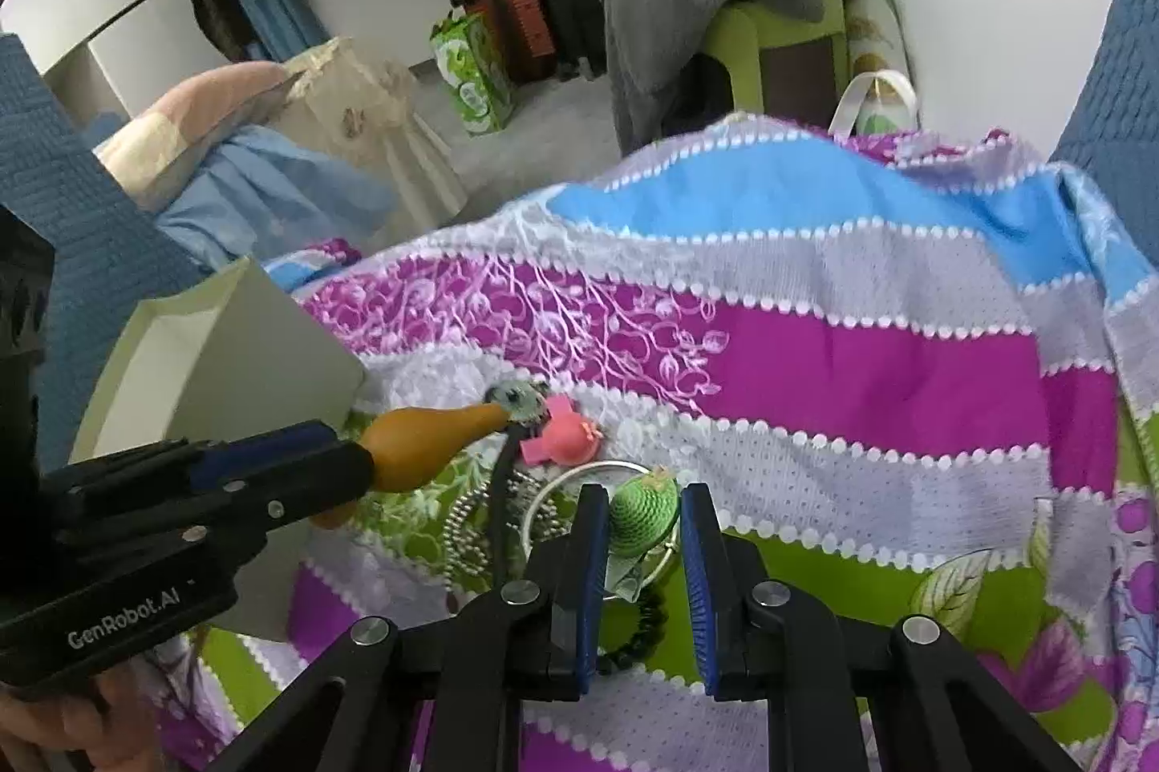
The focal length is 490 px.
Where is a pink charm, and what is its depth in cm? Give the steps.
Pixel: (572, 438)
Endpoints: (543, 428), (593, 456)
Size in the image = sqrt((593 - 543)^2 + (456 - 428)^2) = 57 px
Physical size ≈ 2.5 cm
Distance = focal length * physical size / size in the image = 490 * 2.5 / 57 = 21.5 cm
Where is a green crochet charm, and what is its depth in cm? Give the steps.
Pixel: (643, 503)
Endpoints: (644, 474), (644, 553)
Size in the image = 553 - 474 = 79 px
Physical size ≈ 2.1 cm
Distance = focal length * physical size / size in the image = 490 * 2.1 / 79 = 13.0 cm
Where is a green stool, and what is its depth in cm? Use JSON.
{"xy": [782, 62], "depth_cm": 52.3}
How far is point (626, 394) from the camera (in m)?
0.228
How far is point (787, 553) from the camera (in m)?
0.174
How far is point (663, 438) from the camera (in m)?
0.215
